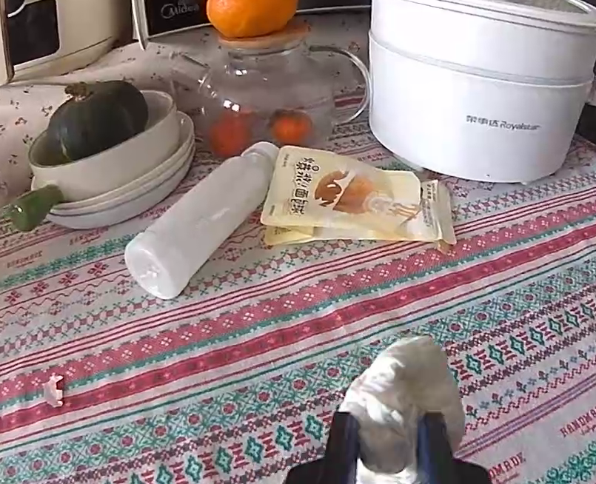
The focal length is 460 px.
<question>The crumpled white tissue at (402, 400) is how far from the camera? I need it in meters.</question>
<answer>Approx. 0.108 meters</answer>
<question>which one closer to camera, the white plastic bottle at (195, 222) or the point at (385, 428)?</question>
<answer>The point at (385, 428)</answer>
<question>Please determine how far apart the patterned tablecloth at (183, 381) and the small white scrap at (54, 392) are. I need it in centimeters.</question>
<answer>Approx. 9.4 centimeters</answer>
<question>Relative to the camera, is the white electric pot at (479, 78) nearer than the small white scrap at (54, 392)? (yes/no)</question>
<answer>No</answer>
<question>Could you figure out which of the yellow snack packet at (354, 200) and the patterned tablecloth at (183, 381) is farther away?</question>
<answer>The yellow snack packet</answer>
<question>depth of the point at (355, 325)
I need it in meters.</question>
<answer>Approx. 0.285 meters</answer>
